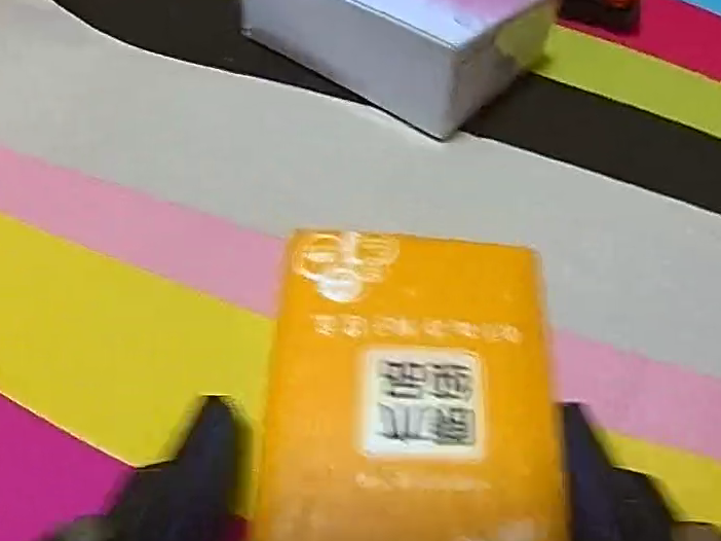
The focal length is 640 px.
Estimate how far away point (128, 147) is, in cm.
17.6
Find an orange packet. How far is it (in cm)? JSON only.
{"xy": [408, 460], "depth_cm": 9.4}
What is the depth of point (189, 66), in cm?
20.4
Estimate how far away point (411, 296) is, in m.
0.113
